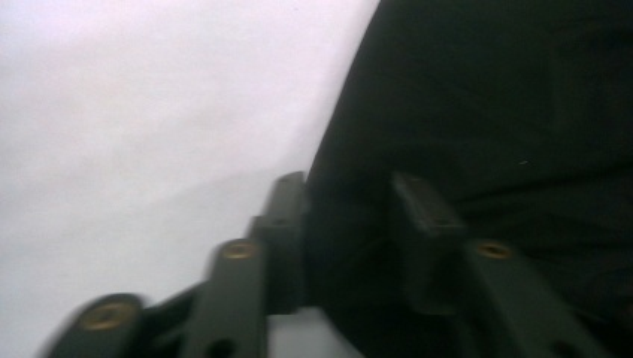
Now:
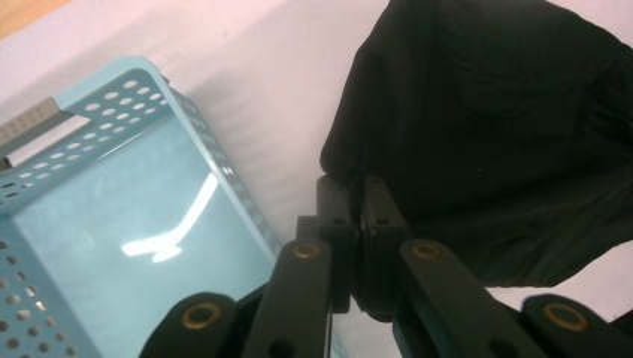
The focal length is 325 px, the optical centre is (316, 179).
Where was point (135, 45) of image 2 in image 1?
out of view
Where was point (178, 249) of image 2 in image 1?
out of view
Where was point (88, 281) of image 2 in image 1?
out of view
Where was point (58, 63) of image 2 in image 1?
out of view
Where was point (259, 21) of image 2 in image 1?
out of view
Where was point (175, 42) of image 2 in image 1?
out of view
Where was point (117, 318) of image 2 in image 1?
out of view
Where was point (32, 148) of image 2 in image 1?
out of view
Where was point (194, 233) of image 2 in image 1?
out of view
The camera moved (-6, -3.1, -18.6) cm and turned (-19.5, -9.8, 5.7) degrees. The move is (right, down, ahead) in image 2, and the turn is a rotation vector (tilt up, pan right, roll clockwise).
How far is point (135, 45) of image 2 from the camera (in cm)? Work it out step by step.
In image 1: out of view, so can't triangulate
Depth by eye ≈ 28.1 cm
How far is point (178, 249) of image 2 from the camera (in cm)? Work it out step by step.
In image 1: out of view, so can't triangulate
Depth by eye ≈ 28.7 cm
